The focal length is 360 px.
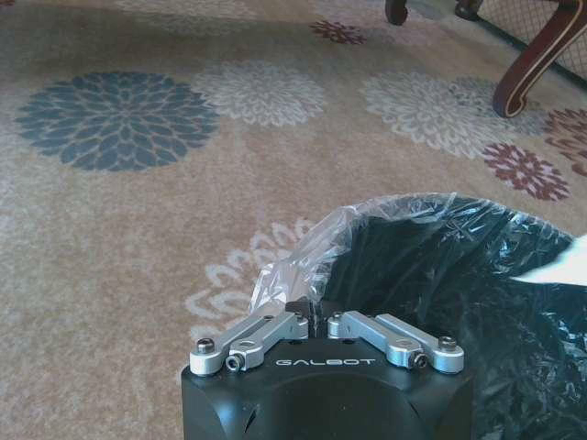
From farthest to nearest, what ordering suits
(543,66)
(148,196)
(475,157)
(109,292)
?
(543,66) > (475,157) > (148,196) > (109,292)

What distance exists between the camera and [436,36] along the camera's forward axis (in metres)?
1.460

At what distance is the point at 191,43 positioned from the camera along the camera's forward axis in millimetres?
1023

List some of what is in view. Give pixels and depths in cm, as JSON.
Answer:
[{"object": "liner bag", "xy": [302, 266], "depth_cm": 20.5}]

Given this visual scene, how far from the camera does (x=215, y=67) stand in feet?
3.119

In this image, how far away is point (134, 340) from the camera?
44.1 centimetres

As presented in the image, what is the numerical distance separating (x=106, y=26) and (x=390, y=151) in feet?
2.820

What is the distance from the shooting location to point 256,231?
0.593 metres

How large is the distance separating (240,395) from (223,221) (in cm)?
48.5

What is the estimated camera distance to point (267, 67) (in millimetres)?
1003

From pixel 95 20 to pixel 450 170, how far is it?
3.420 feet

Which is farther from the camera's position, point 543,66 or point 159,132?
point 543,66

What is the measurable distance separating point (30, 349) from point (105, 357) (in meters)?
0.082

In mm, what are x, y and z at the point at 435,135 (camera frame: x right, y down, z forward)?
(352, -226, 911)

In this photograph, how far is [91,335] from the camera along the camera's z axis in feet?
1.432

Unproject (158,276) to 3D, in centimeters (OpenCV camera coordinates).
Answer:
(-19.3, 7.3, 50.6)

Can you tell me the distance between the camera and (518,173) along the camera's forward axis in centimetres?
85.9

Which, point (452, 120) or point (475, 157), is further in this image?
point (452, 120)
